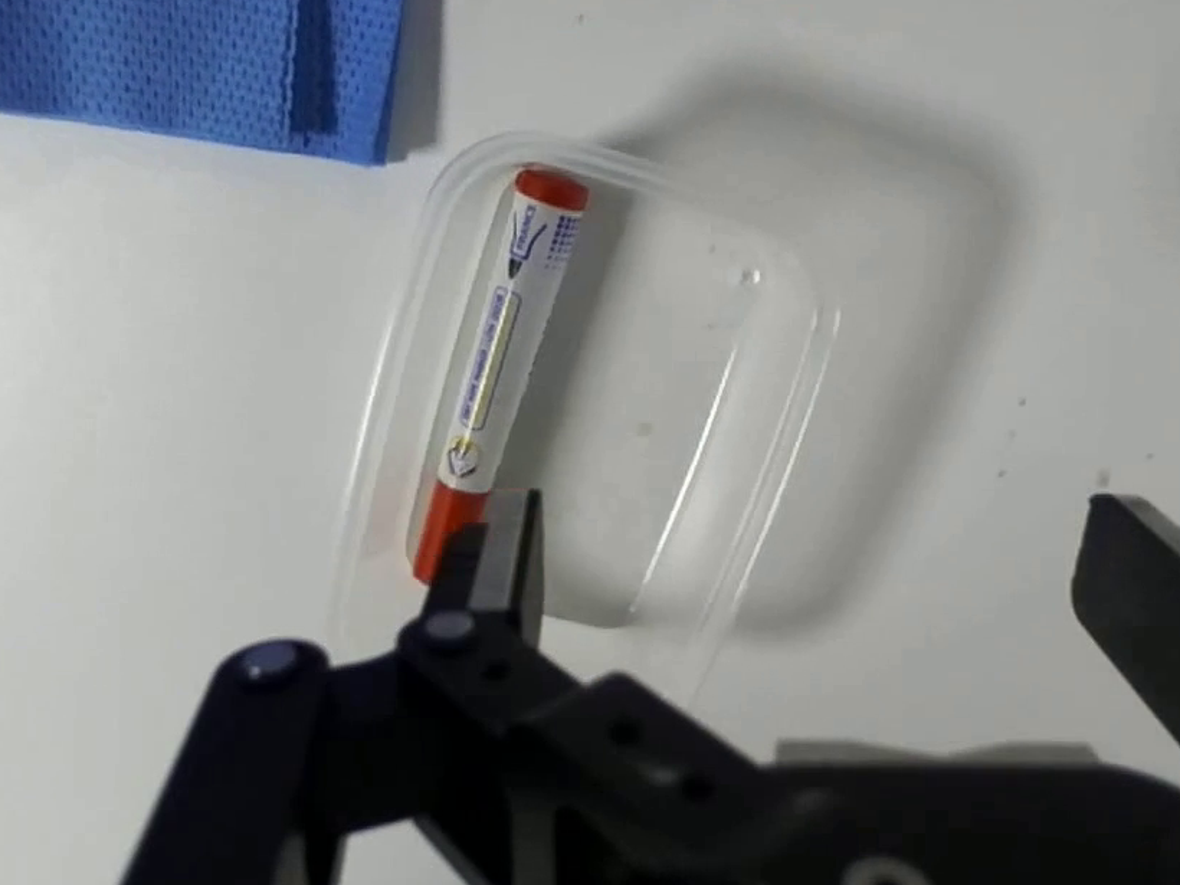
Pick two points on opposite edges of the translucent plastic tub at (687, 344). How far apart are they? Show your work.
Physical size ≈ 13.5 cm
Edge pixels: (378, 376), (785, 491)
Apparent size = √((785 − 378)² + (491 − 376)²) = 423 px
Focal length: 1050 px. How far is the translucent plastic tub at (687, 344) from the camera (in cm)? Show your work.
Depth = focal length × physical size / apparent size = 1050 × 13.5 / 423 = 33.5 cm
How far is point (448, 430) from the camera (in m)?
0.333
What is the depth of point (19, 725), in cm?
35.9
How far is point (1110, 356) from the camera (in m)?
0.333
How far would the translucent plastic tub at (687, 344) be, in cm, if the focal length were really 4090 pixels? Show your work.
Depth = focal length × physical size / apparent size = 4090 × 13.5 / 423 = 130.5 cm
